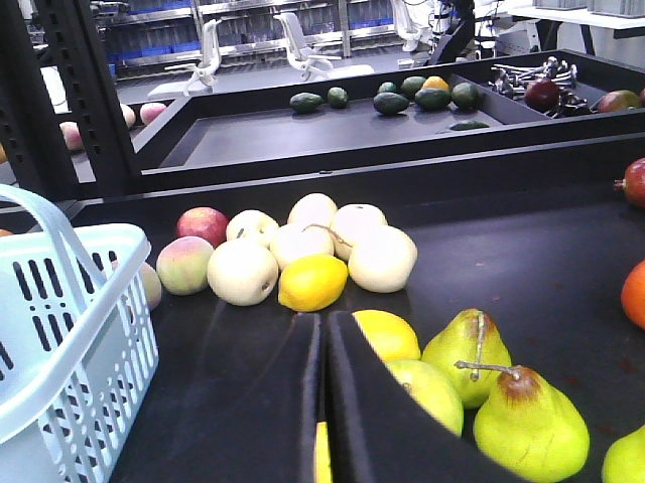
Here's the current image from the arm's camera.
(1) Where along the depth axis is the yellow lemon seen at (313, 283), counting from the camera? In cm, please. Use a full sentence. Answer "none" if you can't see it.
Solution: The yellow lemon seen at (313, 283) lies at roughly 57.1 centimetres from the camera.
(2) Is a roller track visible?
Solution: No.
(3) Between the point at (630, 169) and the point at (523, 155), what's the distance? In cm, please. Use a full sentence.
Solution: From the point at (630, 169) to the point at (523, 155) it is 14.9 centimetres.
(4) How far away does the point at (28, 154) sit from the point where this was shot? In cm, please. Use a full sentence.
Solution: Relative to the camera, the point at (28, 154) sits at a depth of 83.2 centimetres.
